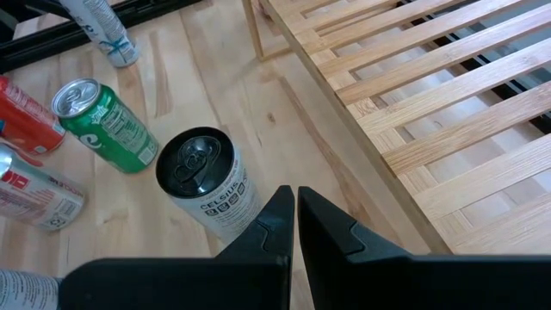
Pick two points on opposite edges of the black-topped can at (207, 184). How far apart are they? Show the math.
Physical size: about 5.1 cm
Opposite edges: (183, 209), (239, 153)
Size in pixels = sqrt((239 - 183)^2 + (209 - 153)^2) = 79 px
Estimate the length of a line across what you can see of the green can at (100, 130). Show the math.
Physical size: about 6.1 cm
Opposite edges: (86, 145), (125, 106)
Size in pixels = sqrt((125 - 86)^2 + (145 - 106)^2) = 55 px
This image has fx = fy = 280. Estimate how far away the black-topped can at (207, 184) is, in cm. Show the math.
Distance = focal length * physical size / size in pixels = 280 * 5.1 / 79 = 18.1 cm
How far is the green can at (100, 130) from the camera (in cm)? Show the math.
Distance = focal length * physical size / size in pixels = 280 * 6.1 / 55 = 31.1 cm
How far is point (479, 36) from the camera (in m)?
0.187
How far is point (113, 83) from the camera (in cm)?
49.4
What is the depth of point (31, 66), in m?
0.563
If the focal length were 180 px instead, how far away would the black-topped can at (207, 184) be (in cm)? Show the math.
Distance = focal length * physical size / size in pixels = 180 * 5.1 / 79 = 11.6 cm
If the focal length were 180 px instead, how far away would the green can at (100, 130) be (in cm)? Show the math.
Distance = focal length * physical size / size in pixels = 180 * 6.1 / 55 = 20.0 cm
